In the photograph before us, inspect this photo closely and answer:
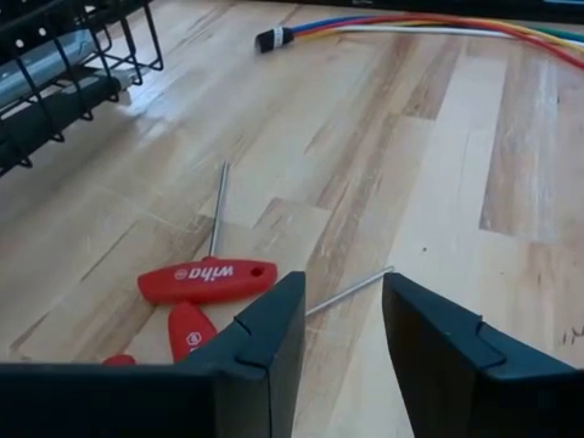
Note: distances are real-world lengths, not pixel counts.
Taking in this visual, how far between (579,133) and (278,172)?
235 mm

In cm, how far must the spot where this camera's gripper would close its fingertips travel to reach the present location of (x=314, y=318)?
10.8

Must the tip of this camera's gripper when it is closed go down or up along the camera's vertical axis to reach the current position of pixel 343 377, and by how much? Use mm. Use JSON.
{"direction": "down", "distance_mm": 56}

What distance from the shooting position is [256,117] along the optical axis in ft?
1.154

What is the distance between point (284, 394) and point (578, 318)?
193mm

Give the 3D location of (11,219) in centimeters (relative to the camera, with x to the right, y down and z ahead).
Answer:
(-20.3, 0.0, 29.1)

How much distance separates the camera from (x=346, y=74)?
0.388 meters

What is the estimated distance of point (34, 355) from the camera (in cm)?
21.4

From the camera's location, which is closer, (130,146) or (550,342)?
(550,342)

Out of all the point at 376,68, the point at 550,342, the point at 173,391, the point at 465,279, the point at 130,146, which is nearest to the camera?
the point at 173,391

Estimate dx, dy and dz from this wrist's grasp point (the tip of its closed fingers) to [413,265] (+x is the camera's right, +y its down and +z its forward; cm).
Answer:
(5.6, 0.7, 11.9)

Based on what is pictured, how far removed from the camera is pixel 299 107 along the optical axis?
1.167 ft

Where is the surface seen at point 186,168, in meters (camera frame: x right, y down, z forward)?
(-0.082, -0.039, 0.312)

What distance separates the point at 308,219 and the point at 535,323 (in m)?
0.142

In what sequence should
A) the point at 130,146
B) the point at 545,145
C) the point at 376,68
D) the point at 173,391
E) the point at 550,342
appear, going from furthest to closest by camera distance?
1. the point at 376,68
2. the point at 130,146
3. the point at 545,145
4. the point at 550,342
5. the point at 173,391

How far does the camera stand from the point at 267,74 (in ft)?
1.323

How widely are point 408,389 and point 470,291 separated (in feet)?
0.481

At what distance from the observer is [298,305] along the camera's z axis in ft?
0.280

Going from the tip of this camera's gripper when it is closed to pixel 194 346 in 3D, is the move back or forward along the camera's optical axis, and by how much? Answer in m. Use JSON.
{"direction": "forward", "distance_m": 0.083}

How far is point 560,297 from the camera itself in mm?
203

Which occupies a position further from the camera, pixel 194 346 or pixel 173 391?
pixel 194 346

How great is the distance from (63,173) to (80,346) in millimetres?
166

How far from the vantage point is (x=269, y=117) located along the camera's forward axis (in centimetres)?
35.0

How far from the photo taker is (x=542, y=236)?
23.2 centimetres

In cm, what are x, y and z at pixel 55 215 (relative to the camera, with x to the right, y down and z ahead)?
(-17.0, -0.2, 28.9)

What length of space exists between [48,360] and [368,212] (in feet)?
0.663

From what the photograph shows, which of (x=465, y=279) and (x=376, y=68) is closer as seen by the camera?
(x=465, y=279)
